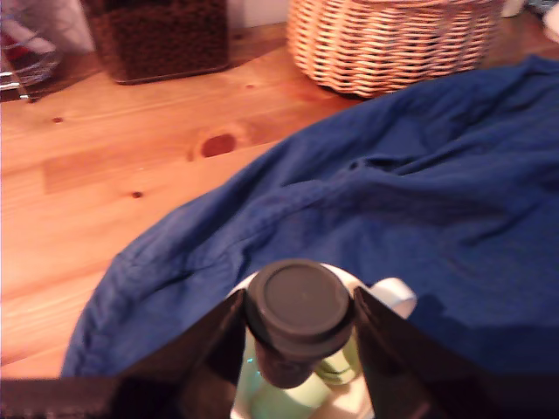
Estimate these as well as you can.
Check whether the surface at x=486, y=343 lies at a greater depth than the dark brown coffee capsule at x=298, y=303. Yes
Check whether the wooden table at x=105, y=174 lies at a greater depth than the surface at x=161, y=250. Yes
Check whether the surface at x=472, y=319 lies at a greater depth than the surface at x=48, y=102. No
